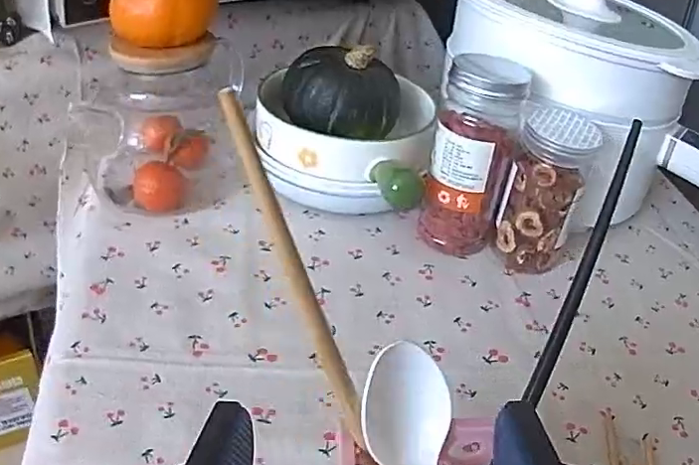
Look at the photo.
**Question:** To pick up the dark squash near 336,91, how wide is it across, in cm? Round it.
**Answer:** The dark squash near 336,91: about 10 cm.

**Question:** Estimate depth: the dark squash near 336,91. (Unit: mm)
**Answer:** 463 mm.

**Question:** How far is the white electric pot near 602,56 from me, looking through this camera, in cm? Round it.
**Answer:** I'd estimate 41 cm.

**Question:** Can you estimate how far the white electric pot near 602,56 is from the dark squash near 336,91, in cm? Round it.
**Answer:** I get 20 cm.

